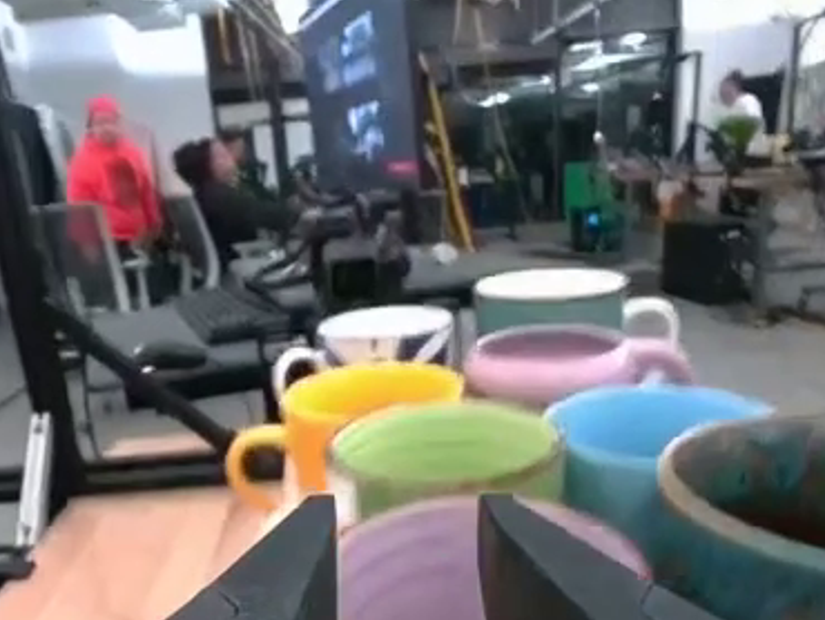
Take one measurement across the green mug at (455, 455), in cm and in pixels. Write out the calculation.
Actual size ≈ 8.7 cm
Endpoints: (333, 467), (564, 445)
Apparent size = √((564 − 333)² + (467 − 445)²) = 232 px
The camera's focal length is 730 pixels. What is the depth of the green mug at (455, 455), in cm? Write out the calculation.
Distance = focal length × actual size / apparent size = 730 × 8.7 / 232 = 27.4 cm
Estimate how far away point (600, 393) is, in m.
0.329
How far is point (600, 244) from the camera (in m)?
5.583
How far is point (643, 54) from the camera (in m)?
5.358
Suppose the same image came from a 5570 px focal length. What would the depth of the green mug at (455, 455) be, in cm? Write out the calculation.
Distance = focal length × actual size / apparent size = 5570 × 8.7 / 232 = 208.9 cm
